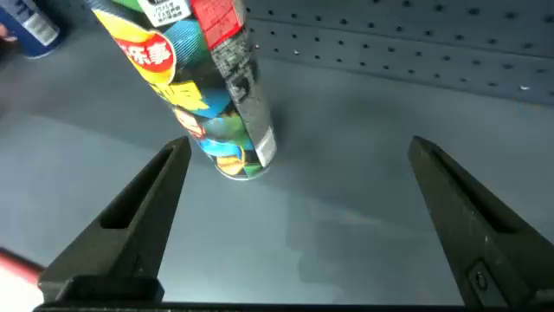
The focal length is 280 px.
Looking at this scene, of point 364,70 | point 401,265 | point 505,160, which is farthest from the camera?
point 364,70

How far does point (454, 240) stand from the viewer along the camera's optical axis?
9.3 centimetres

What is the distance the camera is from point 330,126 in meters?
0.299

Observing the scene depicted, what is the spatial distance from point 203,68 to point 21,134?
32.7 centimetres

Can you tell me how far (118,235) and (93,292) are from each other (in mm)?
16

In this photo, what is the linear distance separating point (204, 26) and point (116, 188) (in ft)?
0.735

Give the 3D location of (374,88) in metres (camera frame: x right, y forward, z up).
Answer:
(0.106, 0.315, 0.075)

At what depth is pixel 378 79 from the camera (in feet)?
1.050

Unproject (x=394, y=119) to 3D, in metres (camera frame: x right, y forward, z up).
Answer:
(0.120, 0.295, 0.039)

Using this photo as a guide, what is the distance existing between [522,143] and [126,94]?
428 mm

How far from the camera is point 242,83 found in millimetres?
176

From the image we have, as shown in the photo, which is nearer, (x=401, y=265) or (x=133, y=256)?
(x=133, y=256)

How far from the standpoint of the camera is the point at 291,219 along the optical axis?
0.257 meters

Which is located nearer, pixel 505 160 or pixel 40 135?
pixel 505 160

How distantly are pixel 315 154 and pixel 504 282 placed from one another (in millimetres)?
219

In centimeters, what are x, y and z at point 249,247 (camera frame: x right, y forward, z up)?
(-2.4, 24.9, -7.8)

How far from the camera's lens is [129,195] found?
3.48 inches

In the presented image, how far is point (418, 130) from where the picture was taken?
0.286 metres

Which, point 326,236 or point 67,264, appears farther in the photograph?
point 326,236

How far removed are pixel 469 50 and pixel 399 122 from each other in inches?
3.34

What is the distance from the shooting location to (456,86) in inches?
11.59

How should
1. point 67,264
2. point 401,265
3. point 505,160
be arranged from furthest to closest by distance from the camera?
point 505,160 > point 401,265 > point 67,264

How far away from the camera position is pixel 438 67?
0.928ft
